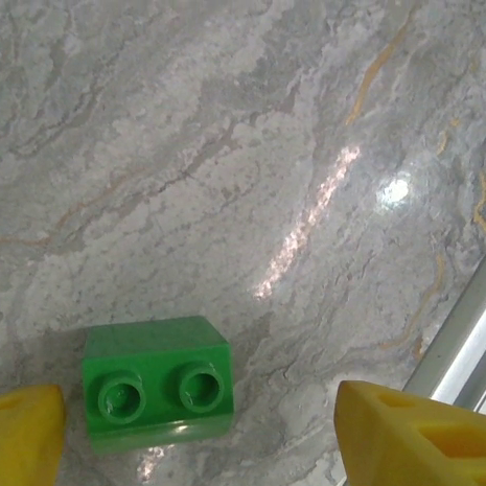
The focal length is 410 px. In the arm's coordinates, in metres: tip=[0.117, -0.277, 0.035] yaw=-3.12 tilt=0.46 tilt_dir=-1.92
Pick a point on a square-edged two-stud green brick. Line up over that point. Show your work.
Square-edged two-stud green brick: pixel (158, 382)
Going straight down, the gripper lands at: (197, 405)
Gap right in the picture ≈ -0.010 m
Gap up in the picture ≈ 0.008 m
Picture right, in the arm's axes = (cos(yaw), sin(yaw)) = (cos(-3.12), sin(-3.12)) = (-1.000, -0.022)
Picture up, in the arm's axes = (-sin(yaw), cos(yaw)) = (0.022, -1.000)
Move = gap right · picture right + gap up · picture up = -0.010 · (-1.000, -0.022) + 0.008 · (0.022, -1.000) = (0.010, -0.008) m
New position = tip + move = (0.117, -0.277) + (0.010, -0.008) = (0.127, -0.285) m
Length of the move = √(0.010² + (-0.008)²) = 0.013 m
Lined up before moving (within 0.02 m)? 0.013 < 0.02, so yes
